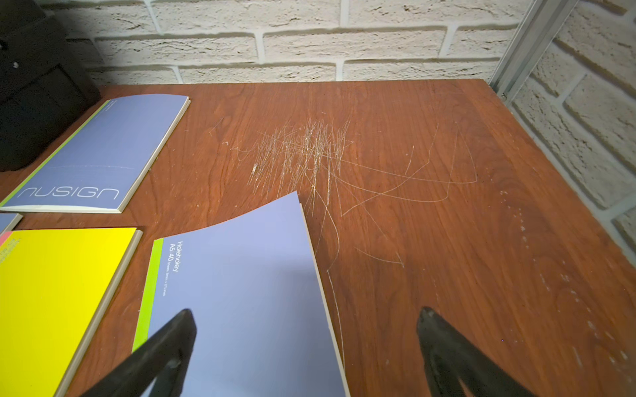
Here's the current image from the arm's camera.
the tilted purple notebook at pixel column 241, row 274 forward distance from tips along the gripper's axis	8.2 centimetres
left or right from the gripper to the tilted purple notebook at pixel column 241, row 274	left
